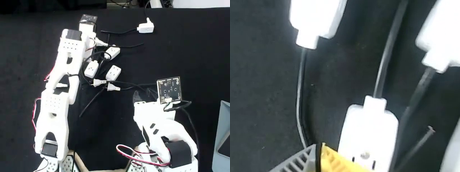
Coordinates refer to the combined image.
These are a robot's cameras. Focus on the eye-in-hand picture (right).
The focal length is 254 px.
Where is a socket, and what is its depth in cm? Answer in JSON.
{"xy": [366, 143], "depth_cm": 13.9}
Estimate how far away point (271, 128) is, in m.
0.153
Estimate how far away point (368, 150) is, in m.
0.140
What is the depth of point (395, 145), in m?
0.149
